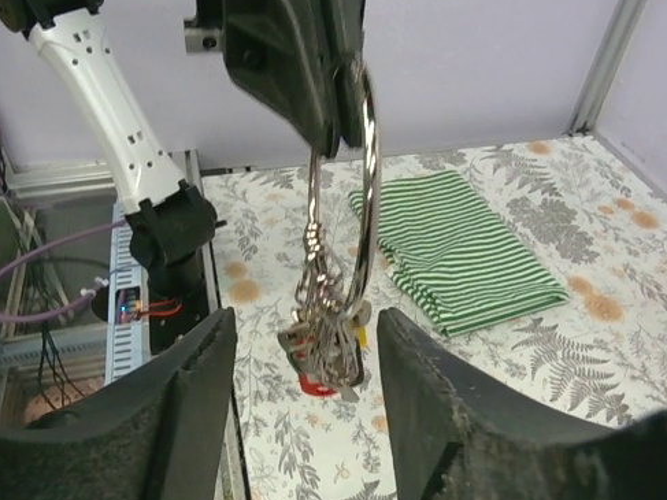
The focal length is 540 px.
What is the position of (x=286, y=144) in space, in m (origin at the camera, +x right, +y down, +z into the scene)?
(-0.080, -0.180, 0.913)

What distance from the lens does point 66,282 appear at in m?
0.664

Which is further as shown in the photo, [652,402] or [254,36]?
[652,402]

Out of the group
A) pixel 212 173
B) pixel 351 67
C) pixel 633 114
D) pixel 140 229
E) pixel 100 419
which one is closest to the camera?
pixel 100 419

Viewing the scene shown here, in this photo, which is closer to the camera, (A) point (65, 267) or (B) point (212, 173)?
(A) point (65, 267)

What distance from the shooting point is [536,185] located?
0.865 metres

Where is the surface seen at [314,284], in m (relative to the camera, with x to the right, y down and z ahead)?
(-0.007, 0.012, 0.196)

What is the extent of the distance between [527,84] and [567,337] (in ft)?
1.675

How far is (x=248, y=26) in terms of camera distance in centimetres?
20.5

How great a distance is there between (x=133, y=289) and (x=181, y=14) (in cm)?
38.3

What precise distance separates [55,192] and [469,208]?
0.622 meters

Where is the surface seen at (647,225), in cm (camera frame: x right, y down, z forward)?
(46.4, -3.7, 80.9)

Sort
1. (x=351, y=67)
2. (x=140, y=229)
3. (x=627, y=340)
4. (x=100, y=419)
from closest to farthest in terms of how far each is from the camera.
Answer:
(x=100, y=419) < (x=351, y=67) < (x=140, y=229) < (x=627, y=340)

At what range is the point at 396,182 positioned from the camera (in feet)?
2.646

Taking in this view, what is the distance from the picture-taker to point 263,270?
0.693 m

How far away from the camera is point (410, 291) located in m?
0.666

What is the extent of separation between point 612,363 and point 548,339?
0.073 metres

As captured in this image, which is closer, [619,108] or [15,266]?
[15,266]

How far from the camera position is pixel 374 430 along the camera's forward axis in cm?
54.1

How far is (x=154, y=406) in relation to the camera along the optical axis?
7.9 cm

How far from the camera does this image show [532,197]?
84.0 centimetres

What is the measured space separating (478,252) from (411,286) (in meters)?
0.121

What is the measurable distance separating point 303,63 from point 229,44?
0.054 m
